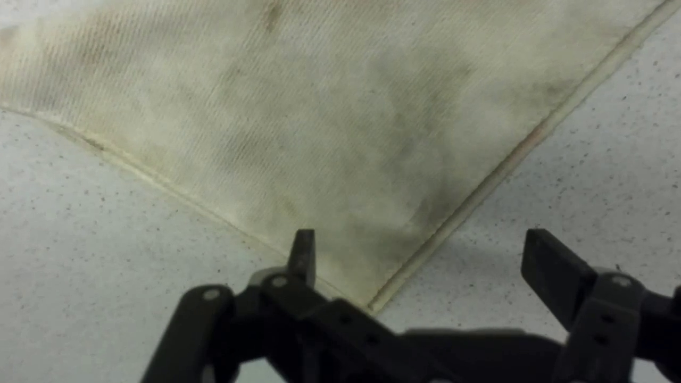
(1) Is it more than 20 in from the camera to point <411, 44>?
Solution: no
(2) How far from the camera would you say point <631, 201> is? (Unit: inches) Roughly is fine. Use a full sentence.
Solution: The camera sees point <631, 201> at a depth of 9 in.
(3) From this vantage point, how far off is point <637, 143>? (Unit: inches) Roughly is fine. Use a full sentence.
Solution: The depth of point <637, 143> is 8 in.
